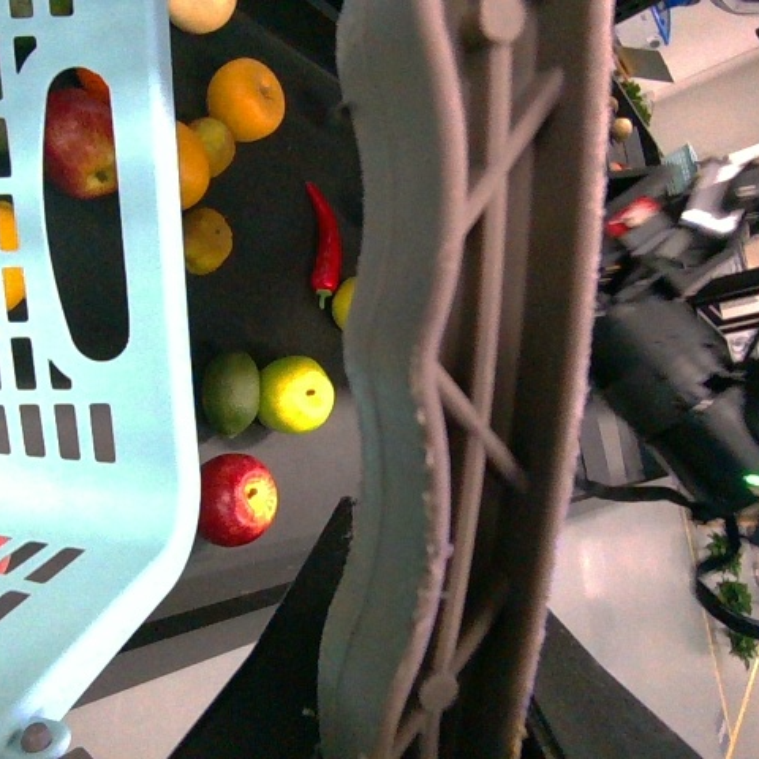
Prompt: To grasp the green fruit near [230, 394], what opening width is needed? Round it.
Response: 2 inches.

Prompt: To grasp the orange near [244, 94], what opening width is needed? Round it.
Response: 3 inches.

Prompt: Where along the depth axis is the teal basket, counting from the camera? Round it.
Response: 10 inches.

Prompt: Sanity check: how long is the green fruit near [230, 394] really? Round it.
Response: 3 inches.

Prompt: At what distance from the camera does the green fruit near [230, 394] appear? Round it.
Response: 21 inches.

